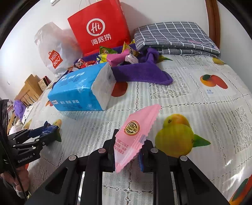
does the spot at (174, 168) exceed 4 cm in distance from the camera
yes
From the camera, how far is the blue packet seen at (50, 128)? Use a full sentence.
In this image, the depth of the blue packet seen at (50, 128) is roughly 15.8 cm.
Please tell me the depth of the spot at (99, 184) as seen from the camera. Use a full sentence.
The camera sees the spot at (99, 184) at a depth of 4.5 cm.
The spot at (204, 74) vs the spot at (193, 38), which is nearer the lens? Use a full sentence.
Of the spot at (204, 74) and the spot at (193, 38), the one in front from the camera's view is the spot at (204, 74).
